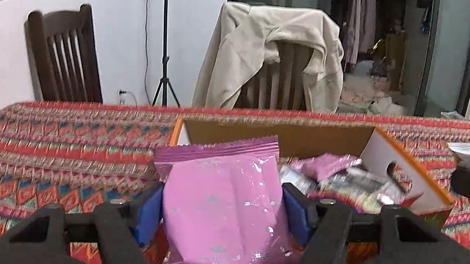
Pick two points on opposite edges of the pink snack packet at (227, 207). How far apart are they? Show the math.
Actual size ~ 5.4 cm
Edge pixels: (163, 216), (282, 201)
Size in the image = sqrt((282 - 163)**2 + (216 - 201)**2) = 120 px
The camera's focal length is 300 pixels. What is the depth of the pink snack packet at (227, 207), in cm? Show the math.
Distance from the camera = focal length * actual size / size in the image = 300 * 5.4 / 120 = 13.5 cm
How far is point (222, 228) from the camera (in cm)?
12.0
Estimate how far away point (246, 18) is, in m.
1.118
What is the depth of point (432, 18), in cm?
191.3
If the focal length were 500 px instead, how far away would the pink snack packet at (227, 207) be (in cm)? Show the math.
Distance from the camera = focal length * actual size / size in the image = 500 * 5.4 / 120 = 22.5 cm
